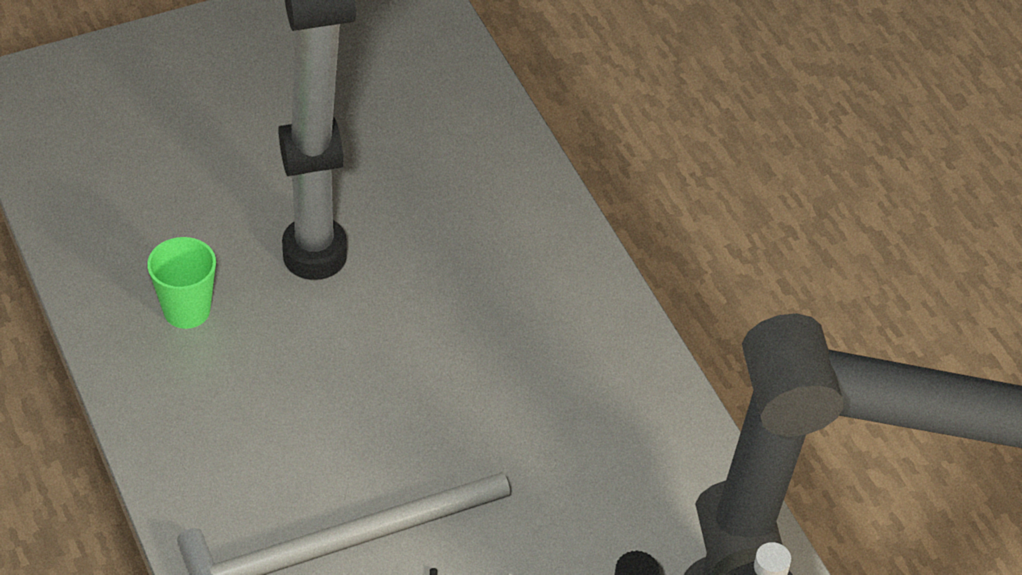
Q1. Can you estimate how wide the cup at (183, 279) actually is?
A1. To fit around the cup at (183, 279), the fingers should spread 0.06 metres.

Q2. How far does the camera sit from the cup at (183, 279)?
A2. The cup at (183, 279) lies at roughly 2.47 metres from the camera.

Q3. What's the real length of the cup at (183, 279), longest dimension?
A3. Tip to tip, the cup at (183, 279) measures about 0.10 metres.

